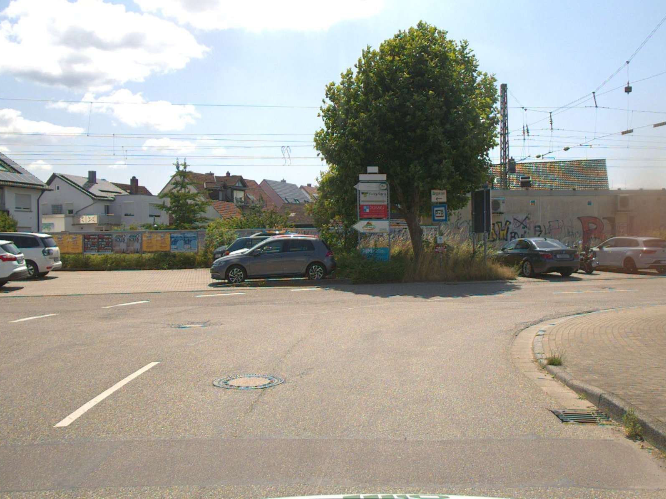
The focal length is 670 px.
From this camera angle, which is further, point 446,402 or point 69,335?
point 69,335

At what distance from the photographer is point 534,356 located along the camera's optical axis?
30.2 ft

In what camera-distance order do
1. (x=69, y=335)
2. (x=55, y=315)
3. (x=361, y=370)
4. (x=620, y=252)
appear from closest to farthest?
(x=361, y=370), (x=69, y=335), (x=55, y=315), (x=620, y=252)

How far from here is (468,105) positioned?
23.1 meters

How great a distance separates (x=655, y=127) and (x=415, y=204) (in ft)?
49.5

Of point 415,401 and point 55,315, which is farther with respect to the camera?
point 55,315

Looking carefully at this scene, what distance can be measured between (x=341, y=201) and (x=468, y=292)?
24.2 feet

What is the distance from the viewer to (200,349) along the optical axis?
9981mm

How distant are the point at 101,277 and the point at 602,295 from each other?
18760 mm

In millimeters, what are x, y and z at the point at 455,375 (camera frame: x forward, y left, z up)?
(7840, -1438, -1412)

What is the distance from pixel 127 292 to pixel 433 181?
1078 cm

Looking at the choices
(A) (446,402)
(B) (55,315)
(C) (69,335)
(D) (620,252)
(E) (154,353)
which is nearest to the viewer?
(A) (446,402)

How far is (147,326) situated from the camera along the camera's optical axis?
1308cm

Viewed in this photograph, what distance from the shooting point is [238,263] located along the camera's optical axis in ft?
72.8

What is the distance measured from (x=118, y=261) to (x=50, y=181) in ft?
163

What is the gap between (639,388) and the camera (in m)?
6.48

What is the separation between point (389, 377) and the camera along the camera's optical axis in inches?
302

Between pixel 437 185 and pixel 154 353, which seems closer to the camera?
pixel 154 353

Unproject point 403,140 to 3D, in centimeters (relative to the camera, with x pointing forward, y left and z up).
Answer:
(2470, -259, 383)

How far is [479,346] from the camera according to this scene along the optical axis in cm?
1016

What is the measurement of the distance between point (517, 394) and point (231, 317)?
881 cm

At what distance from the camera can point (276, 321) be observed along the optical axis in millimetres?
13440

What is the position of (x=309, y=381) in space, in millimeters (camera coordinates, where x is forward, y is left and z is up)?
(7522, 263, -1404)
